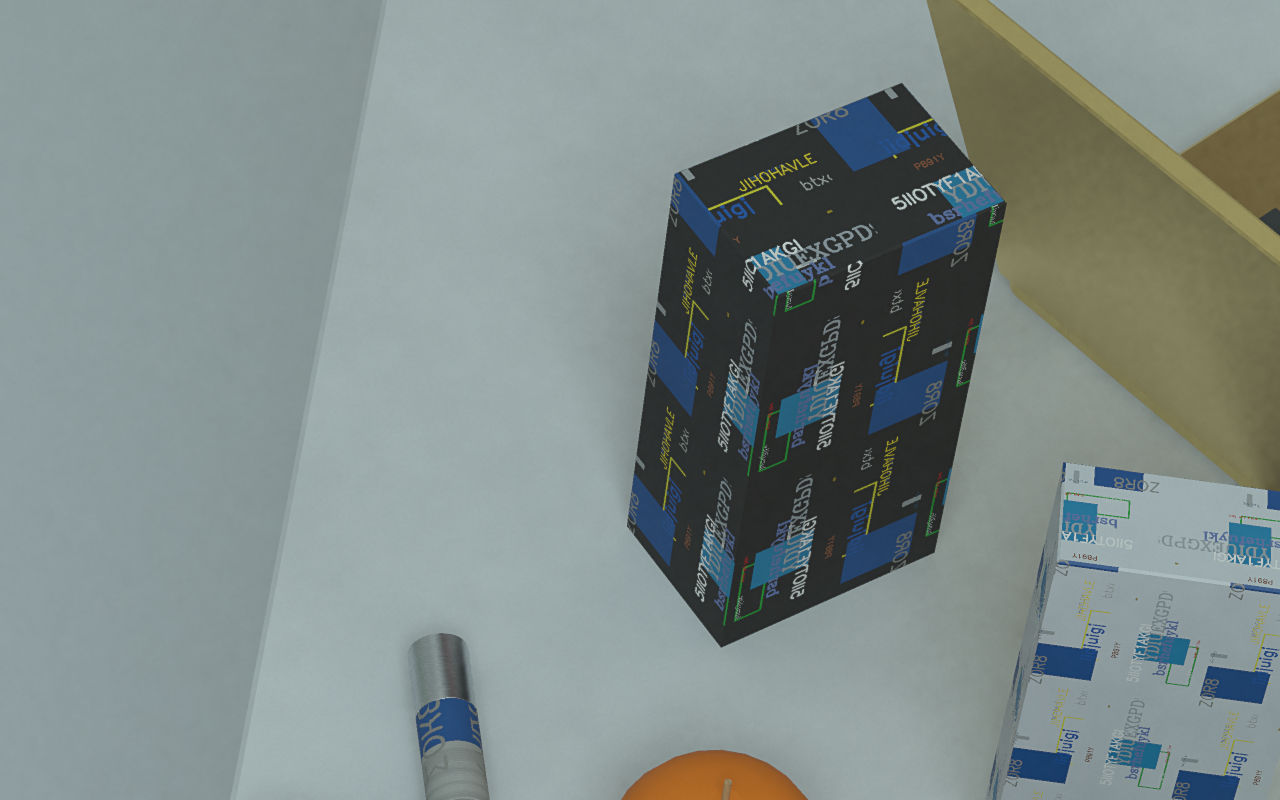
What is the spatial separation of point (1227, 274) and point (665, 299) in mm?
187

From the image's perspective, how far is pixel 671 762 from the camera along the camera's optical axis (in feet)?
5.528

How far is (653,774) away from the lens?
1.682m

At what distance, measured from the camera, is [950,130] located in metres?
1.965

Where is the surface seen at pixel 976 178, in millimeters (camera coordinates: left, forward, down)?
(-110, 1696, -73)

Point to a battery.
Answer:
(447, 719)

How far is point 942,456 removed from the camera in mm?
1783

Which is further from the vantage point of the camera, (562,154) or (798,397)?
(562,154)

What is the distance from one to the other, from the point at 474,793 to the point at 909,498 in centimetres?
19.1

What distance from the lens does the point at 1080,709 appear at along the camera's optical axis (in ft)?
5.404

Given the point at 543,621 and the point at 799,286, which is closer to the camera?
the point at 799,286

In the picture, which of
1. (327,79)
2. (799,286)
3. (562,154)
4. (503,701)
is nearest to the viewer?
(799,286)

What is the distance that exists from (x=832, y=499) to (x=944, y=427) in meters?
0.046

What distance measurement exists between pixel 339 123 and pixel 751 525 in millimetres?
1075

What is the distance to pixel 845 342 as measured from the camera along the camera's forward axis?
169.6 cm

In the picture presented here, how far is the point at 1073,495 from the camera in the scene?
63.44 inches

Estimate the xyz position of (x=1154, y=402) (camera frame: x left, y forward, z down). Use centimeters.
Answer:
(-18.6, 187.3, 0.1)

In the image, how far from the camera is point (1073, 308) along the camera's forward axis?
6.125 ft
